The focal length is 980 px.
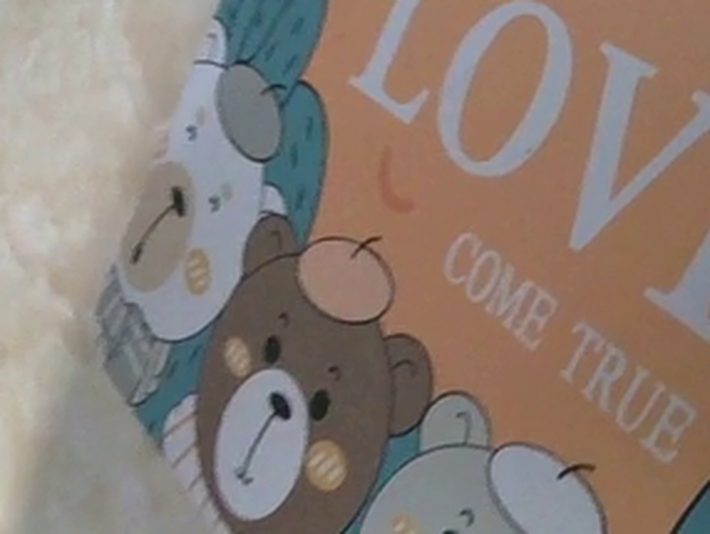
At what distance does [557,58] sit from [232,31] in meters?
0.077

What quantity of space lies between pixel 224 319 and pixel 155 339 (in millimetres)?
23

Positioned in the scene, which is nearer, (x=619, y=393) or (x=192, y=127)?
(x=619, y=393)

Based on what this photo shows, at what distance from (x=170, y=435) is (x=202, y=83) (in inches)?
2.64

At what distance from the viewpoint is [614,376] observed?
0.385ft

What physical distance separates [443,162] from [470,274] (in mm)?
18

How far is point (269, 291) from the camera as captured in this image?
170 mm

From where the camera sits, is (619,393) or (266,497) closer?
(619,393)

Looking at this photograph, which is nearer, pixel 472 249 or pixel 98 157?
pixel 472 249

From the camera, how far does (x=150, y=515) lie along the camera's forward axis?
12.70 inches

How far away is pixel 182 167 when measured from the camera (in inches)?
7.60

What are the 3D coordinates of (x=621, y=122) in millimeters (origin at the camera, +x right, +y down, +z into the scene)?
(34, -18, 121)

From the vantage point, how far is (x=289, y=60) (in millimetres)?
173

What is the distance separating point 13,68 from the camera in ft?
1.446

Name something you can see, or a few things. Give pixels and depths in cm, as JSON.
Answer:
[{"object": "box", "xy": [708, 185], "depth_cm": 11.1}]

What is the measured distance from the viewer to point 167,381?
18.9 centimetres

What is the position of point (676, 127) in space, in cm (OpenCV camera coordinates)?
(3.9, -1.7, 11.5)

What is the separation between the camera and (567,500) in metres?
0.120
